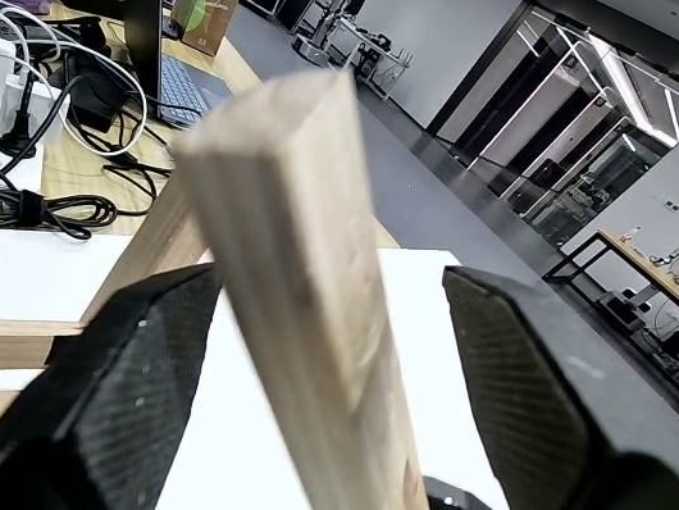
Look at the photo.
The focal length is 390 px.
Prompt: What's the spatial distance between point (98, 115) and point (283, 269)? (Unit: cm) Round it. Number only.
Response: 65

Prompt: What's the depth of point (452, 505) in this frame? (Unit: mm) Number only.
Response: 151

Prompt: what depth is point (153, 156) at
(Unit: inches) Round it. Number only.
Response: 24

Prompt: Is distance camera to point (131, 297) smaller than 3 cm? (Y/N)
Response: N.

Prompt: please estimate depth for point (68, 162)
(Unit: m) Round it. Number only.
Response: 0.50

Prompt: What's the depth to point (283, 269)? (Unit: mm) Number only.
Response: 63

